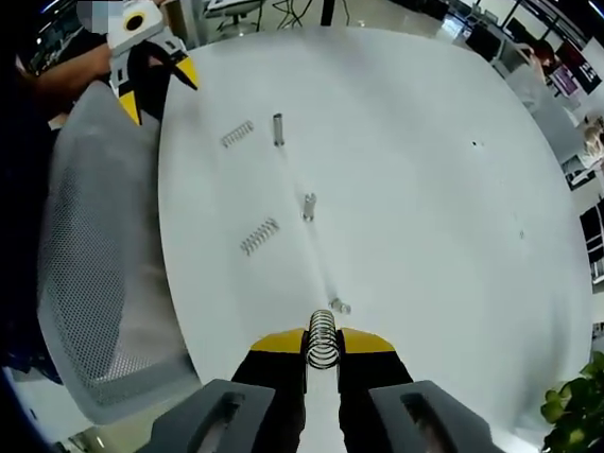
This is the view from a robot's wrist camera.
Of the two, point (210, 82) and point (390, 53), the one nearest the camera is point (210, 82).
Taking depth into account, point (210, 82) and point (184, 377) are 50.8 cm apart.
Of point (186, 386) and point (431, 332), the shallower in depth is point (186, 386).
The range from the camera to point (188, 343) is 23.1 cm.
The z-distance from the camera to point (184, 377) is 20.8 cm.
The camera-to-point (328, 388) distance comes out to 21.9 cm.
